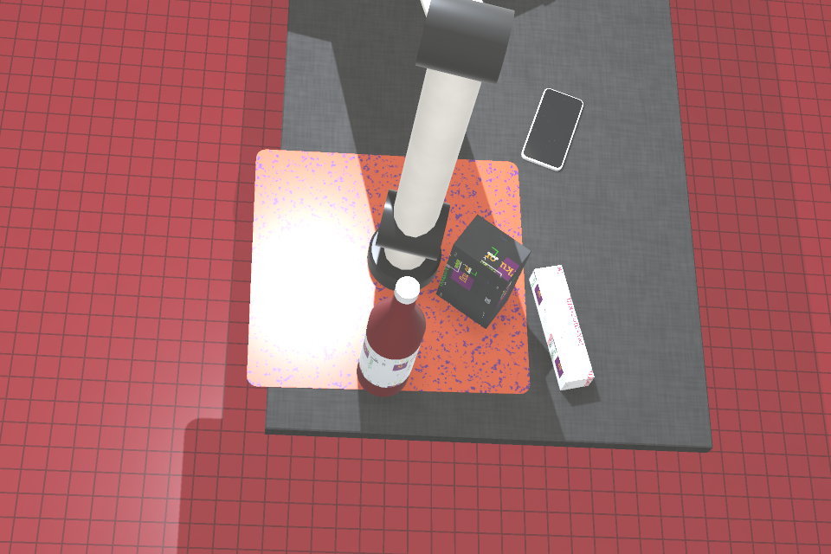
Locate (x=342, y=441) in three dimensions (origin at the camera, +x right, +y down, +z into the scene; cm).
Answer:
(-15.8, 35.6, 273.1)

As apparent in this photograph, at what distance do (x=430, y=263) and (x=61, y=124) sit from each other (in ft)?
4.668

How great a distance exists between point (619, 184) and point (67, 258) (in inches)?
53.99

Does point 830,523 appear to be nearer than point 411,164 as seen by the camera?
No

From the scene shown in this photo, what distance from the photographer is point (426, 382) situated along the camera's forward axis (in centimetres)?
183.2

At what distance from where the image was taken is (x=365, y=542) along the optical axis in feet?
8.685

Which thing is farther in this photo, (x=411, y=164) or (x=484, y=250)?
(x=484, y=250)

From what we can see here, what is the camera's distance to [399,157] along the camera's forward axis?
1.982 meters

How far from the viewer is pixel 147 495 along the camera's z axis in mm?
2630

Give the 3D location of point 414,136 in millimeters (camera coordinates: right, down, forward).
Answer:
(-2, -172, 1549)

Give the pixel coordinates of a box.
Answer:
(561, 327)

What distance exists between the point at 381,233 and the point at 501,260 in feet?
0.567

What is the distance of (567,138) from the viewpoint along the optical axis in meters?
2.027

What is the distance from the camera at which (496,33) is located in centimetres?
133.0

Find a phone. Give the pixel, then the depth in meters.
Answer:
(552, 129), 2.031 meters

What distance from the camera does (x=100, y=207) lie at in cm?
288.8

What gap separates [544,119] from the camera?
6.682 feet

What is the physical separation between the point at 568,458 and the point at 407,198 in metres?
1.262

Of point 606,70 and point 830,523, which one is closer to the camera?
point 606,70
